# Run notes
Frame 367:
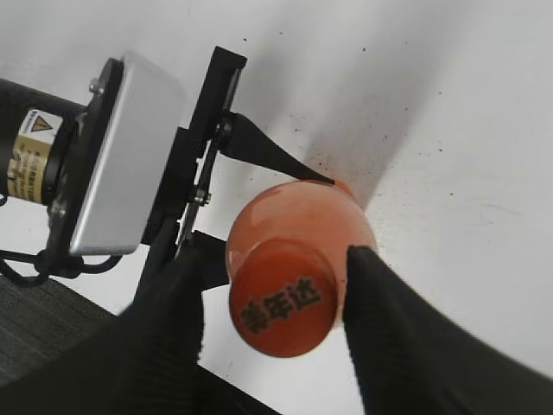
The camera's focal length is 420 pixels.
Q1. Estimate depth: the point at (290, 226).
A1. roughly 13.8 cm

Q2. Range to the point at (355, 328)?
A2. roughly 10.7 cm

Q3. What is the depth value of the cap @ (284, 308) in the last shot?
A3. roughly 10.9 cm

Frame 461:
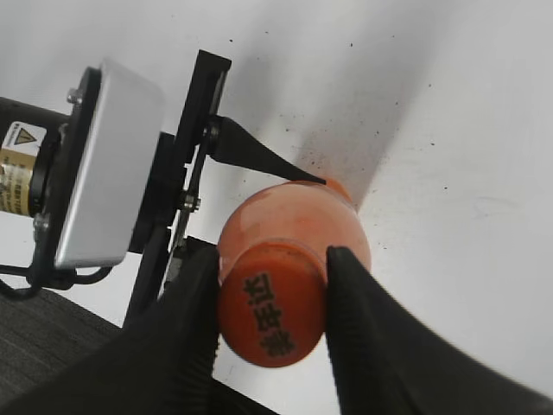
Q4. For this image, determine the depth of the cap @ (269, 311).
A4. roughly 10.8 cm

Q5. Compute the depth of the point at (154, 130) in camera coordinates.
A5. roughly 15.3 cm

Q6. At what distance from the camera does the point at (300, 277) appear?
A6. roughly 10.8 cm

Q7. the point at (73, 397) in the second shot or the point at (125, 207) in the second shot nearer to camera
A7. the point at (73, 397) in the second shot

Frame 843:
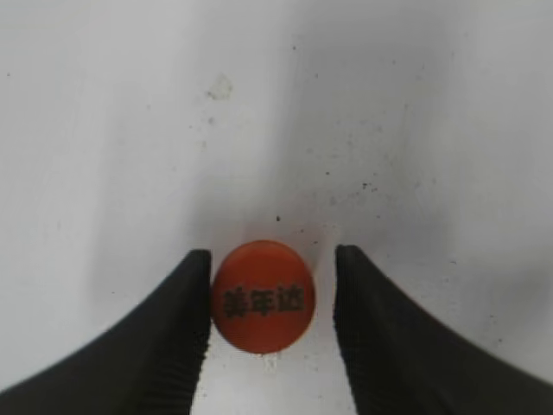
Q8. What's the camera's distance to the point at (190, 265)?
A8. roughly 10.4 cm

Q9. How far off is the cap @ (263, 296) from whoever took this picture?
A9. roughly 10.9 cm

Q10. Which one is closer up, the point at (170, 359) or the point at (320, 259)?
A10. the point at (170, 359)

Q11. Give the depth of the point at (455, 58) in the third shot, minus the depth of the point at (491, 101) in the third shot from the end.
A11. -19.1 cm

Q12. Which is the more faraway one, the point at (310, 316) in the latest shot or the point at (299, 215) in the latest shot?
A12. the point at (299, 215) in the latest shot

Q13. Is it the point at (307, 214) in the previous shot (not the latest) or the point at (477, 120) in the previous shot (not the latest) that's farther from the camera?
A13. the point at (477, 120) in the previous shot (not the latest)

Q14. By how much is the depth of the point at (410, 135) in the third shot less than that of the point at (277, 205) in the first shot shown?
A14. 2.1 cm

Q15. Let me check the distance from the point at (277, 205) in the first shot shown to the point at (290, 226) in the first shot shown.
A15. roughly 2.0 cm

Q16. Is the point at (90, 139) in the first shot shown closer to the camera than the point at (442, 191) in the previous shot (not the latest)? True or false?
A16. true

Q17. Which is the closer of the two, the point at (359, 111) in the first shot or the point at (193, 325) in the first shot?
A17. the point at (193, 325) in the first shot

